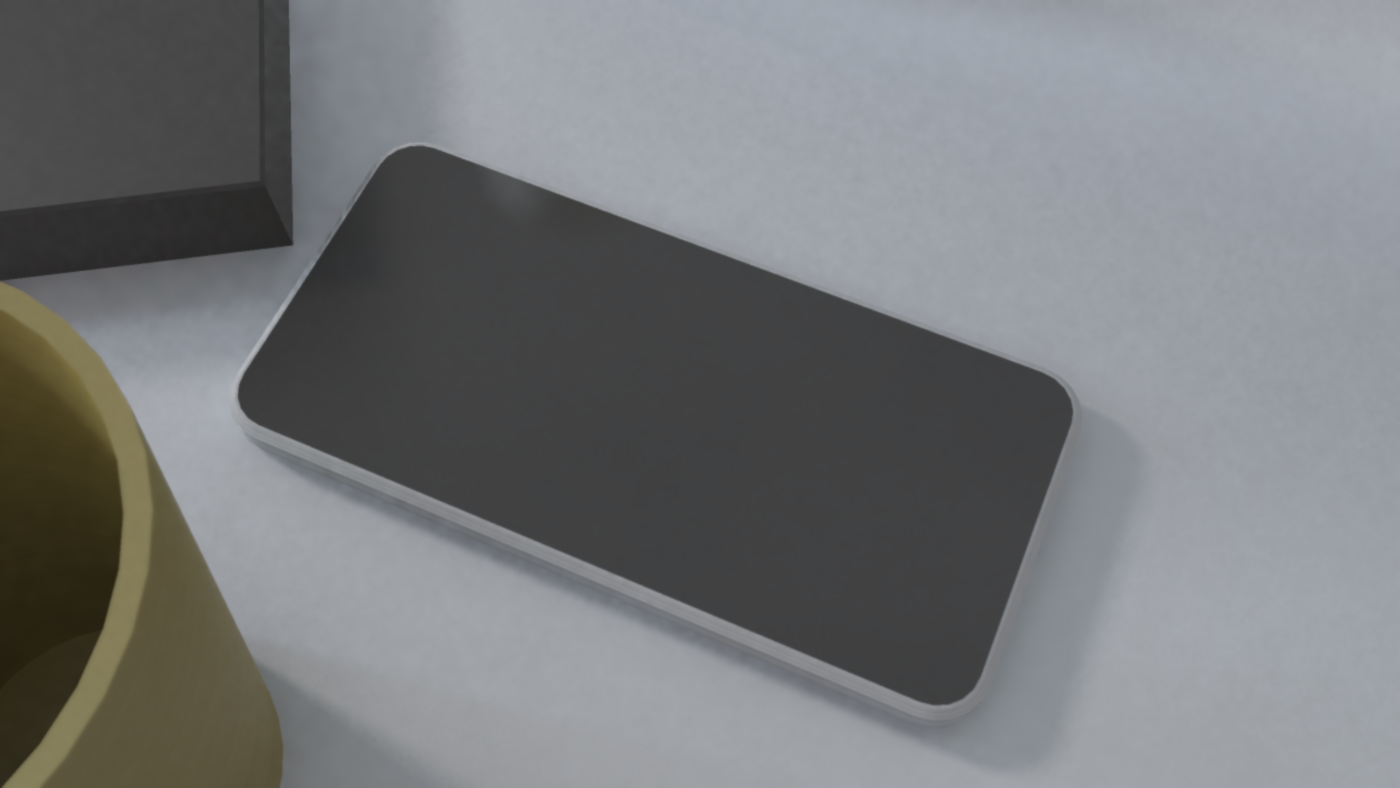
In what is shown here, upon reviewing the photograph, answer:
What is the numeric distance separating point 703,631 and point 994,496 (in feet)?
0.181

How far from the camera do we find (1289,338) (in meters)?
0.273

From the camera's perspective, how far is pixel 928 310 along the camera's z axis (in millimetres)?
276

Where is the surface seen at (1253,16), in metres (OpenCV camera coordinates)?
(0.117, -0.080, 0.308)

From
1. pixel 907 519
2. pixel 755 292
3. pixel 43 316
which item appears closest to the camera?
pixel 43 316

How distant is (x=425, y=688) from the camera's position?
0.244 m

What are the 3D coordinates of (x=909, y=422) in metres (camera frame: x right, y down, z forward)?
(0.037, 0.005, 0.257)

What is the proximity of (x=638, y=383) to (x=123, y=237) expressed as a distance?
0.334 feet

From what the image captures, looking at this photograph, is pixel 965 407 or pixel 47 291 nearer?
pixel 965 407

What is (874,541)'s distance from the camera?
24.7 centimetres

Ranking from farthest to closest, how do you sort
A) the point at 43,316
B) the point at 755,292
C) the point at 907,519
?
the point at 755,292, the point at 907,519, the point at 43,316

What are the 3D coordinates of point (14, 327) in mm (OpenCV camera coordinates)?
(-79, -8, 167)

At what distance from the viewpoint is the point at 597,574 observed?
0.804ft

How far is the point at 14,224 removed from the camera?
264 mm

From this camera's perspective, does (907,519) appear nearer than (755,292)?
Yes

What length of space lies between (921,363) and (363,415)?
0.100 meters

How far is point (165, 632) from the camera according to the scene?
0.160 m

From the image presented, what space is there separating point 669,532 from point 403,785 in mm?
60

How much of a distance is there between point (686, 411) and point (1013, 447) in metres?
0.058

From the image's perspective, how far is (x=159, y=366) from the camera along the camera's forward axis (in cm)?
27.2

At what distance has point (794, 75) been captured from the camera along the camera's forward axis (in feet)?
0.990

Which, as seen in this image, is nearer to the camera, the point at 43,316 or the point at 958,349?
the point at 43,316
